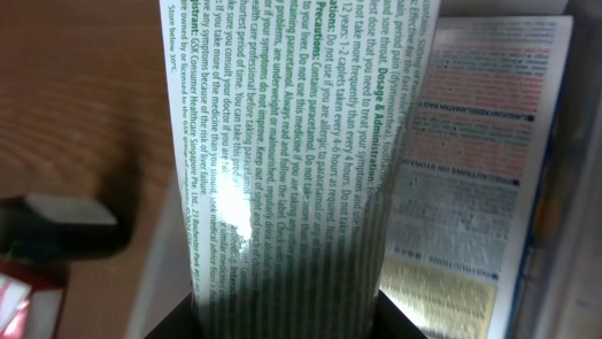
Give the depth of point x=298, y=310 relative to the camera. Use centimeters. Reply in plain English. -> Point x=298, y=310 is at a depth of 7.6 centimeters.
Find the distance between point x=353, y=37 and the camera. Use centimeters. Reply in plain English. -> Looking through the camera, point x=353, y=37 is about 6.7 centimeters away.
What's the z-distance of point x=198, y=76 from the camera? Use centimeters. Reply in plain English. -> Point x=198, y=76 lies at roughly 7.0 centimeters from the camera.
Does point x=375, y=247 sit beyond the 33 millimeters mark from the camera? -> Yes.
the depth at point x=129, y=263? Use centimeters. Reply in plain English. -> Looking through the camera, point x=129, y=263 is about 25.9 centimeters away.
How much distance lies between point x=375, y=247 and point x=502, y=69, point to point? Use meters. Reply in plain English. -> Measured point to point, point x=375, y=247 and point x=502, y=69 are 0.121 meters apart.
